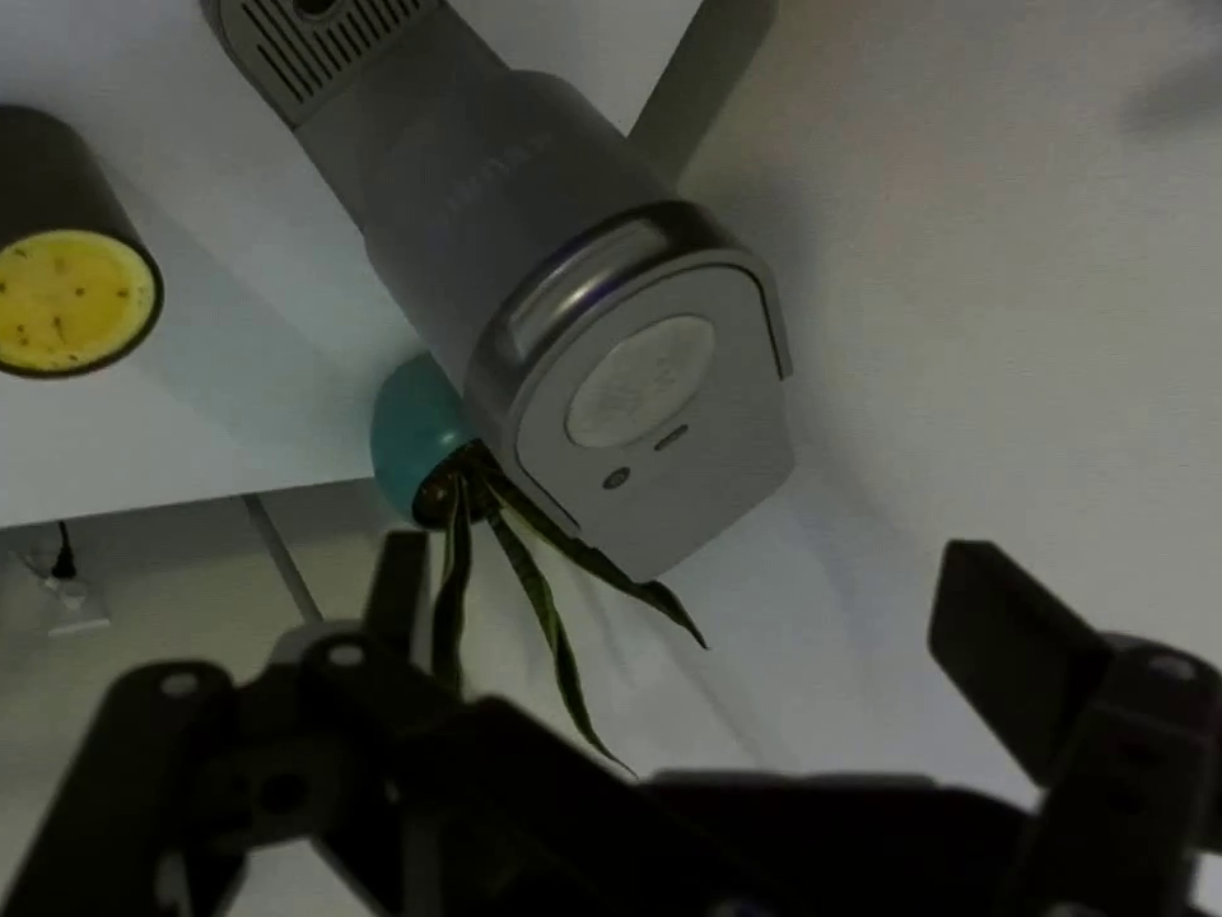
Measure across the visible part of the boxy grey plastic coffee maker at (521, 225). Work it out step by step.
Physical size ≈ 10.7 cm
Endpoints: (402, 308), (632, 150)
Size in the image = sqrt((632 - 402)^2 + (308 - 150)^2) = 279 px
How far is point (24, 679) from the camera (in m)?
1.021
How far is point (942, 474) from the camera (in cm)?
75.8
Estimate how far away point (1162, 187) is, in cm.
61.5
